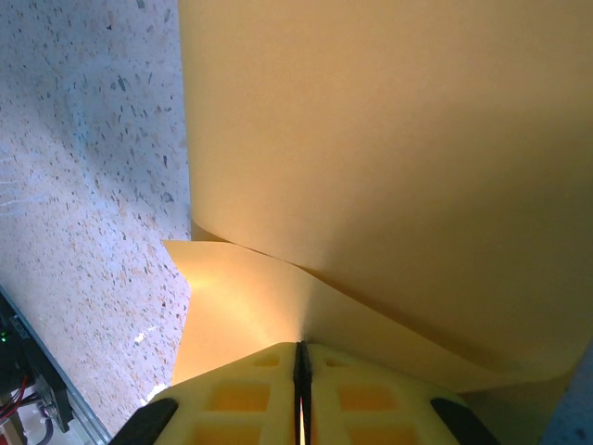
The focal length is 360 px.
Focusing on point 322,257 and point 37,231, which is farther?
point 37,231

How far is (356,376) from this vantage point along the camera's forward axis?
0.07 meters

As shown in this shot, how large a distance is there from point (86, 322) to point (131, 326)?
0.231 feet

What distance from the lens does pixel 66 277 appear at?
0.22 metres

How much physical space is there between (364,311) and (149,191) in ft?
0.28

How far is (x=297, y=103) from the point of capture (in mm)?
73

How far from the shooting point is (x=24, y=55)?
0.16m

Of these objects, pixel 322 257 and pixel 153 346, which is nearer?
pixel 322 257

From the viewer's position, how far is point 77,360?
0.27 meters

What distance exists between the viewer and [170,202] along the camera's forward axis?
0.12 meters

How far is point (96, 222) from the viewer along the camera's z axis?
0.16 m

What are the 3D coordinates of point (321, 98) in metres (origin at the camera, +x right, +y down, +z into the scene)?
(0.004, -0.024, 0.069)

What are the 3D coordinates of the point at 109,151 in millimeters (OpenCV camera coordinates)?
(-70, -28, 133)

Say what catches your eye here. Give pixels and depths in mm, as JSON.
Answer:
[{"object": "paper", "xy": [389, 139], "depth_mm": 63}]

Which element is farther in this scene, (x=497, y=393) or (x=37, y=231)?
(x=37, y=231)

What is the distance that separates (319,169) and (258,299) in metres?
0.04

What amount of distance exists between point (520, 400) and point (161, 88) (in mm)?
110

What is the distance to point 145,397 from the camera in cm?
18.9
